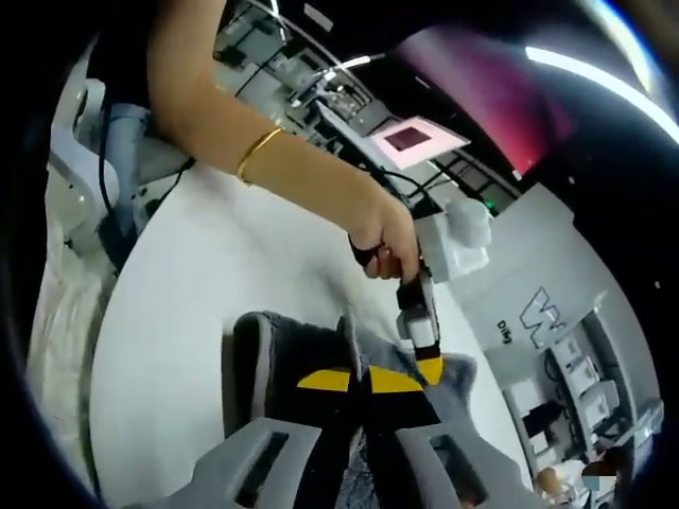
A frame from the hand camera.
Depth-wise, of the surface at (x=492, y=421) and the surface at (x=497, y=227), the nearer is the surface at (x=492, y=421).
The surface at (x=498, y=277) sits 89 inches from the camera.
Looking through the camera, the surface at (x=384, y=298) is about 14 inches away.
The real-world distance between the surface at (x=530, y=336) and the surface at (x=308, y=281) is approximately 107 inches.
